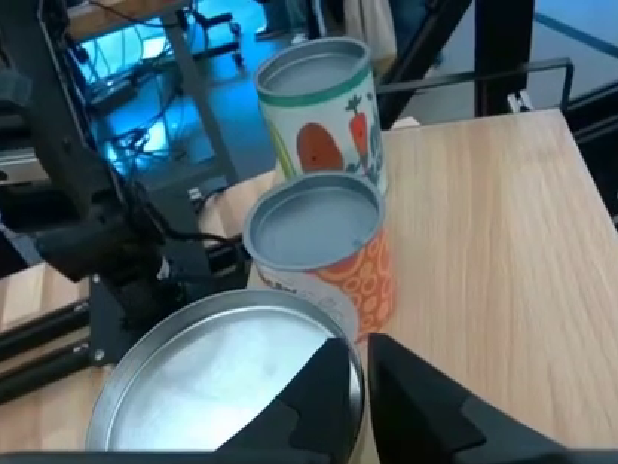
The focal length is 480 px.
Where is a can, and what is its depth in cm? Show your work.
Position in the image: (314, 82)
Opposite edges: (270, 127), (375, 113)
Size in pixels = √((375 − 270)² + (127 − 113)²) = 106 px
Actual size ≈ 5.2 cm
Distance from the camera = focal length × actual size / size in pixels = 480 × 5.2 / 106 = 23.5 cm
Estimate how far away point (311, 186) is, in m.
0.222
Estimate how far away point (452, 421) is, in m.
0.066
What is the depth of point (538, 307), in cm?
21.5
